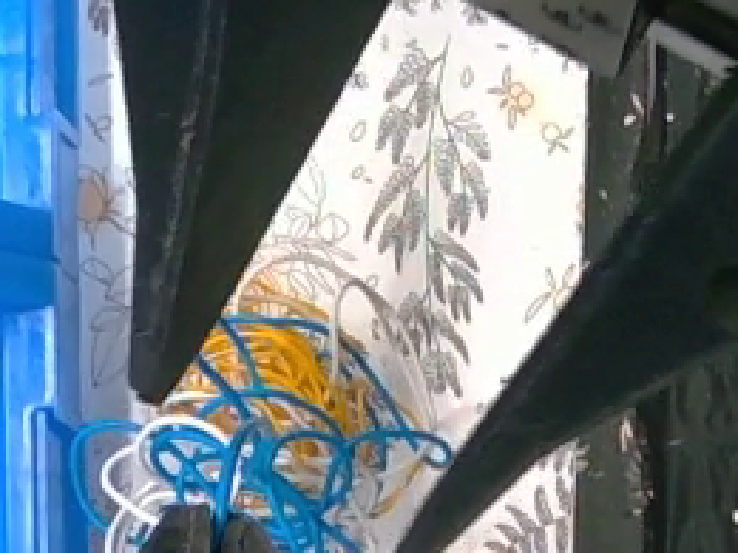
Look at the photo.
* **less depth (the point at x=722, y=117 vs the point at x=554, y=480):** the point at x=722, y=117
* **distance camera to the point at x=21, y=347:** 27.7 cm
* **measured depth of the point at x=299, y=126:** 16.8 cm
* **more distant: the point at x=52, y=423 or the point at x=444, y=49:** the point at x=444, y=49
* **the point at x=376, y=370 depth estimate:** 33.5 cm
